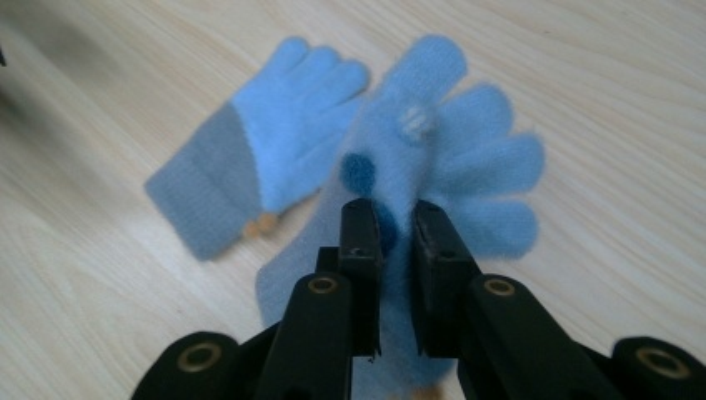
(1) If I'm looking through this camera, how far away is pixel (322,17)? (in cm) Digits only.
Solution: 22.1
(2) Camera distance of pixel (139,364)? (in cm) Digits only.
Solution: 18.9
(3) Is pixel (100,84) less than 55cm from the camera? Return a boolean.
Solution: True
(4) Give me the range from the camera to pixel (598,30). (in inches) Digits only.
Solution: 8.2
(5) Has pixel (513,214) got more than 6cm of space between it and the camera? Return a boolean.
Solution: True
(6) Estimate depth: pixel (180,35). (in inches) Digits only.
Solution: 8.9
